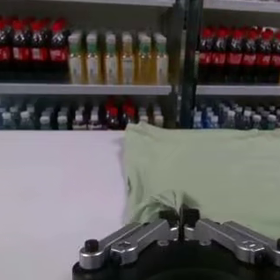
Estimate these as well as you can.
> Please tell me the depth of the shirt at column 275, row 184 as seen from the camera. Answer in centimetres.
I'd say 39.9 centimetres.
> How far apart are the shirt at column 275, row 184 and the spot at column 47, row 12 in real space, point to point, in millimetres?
They're about 1348 millimetres apart.
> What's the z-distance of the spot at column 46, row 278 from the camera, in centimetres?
About 27.9 centimetres from the camera.
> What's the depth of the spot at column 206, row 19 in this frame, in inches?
Close to 56.4 inches.
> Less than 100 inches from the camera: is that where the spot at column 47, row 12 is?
yes
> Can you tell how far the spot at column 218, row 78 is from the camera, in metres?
That's 1.298 metres.
